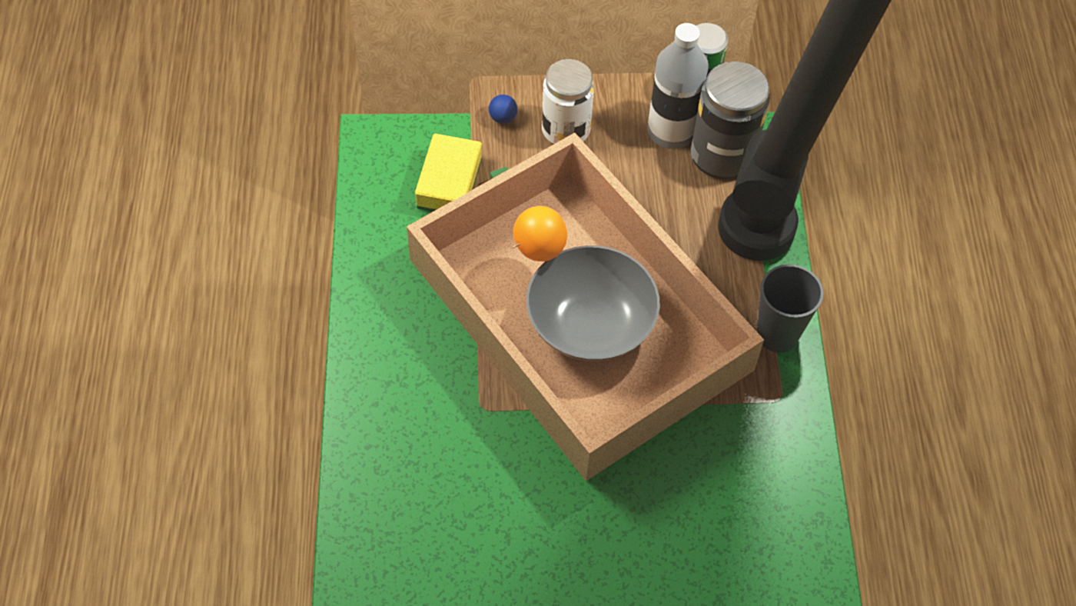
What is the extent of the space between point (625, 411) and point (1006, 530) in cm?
109.4

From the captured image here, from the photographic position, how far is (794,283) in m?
1.758

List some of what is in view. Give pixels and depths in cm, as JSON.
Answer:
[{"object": "jar", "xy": [728, 118], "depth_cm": 182.1}, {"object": "ball", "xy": [503, 108], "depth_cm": 194.1}]

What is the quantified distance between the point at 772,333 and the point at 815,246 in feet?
3.671

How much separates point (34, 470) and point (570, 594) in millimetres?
1304

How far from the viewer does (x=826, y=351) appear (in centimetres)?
270.5

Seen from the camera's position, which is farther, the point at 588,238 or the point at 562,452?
the point at 588,238

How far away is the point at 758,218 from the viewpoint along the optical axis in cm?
179.6

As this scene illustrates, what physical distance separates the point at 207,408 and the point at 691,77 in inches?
47.60

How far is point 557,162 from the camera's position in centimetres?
187.7

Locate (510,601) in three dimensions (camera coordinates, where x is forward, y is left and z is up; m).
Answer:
(1.616, 0.031, -0.335)

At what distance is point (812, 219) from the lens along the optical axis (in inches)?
112.75

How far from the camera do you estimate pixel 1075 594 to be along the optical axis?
246.4 centimetres

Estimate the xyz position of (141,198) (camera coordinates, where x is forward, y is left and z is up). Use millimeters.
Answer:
(2854, 786, 208)

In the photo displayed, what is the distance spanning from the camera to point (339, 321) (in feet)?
5.913

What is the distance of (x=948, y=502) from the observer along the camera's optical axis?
2.548 m

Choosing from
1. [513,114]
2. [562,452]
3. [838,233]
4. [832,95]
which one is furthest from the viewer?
[838,233]

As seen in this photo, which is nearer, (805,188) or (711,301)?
(711,301)
